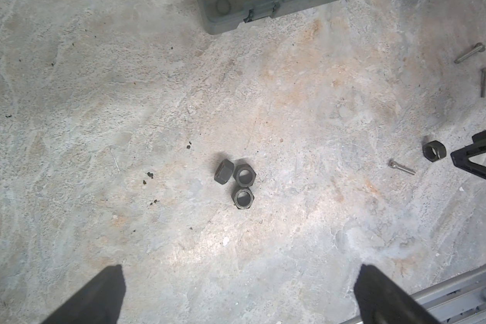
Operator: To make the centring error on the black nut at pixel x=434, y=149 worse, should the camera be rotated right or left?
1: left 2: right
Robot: 1
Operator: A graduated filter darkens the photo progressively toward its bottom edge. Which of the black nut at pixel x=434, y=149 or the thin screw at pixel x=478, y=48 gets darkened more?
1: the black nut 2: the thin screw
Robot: 1
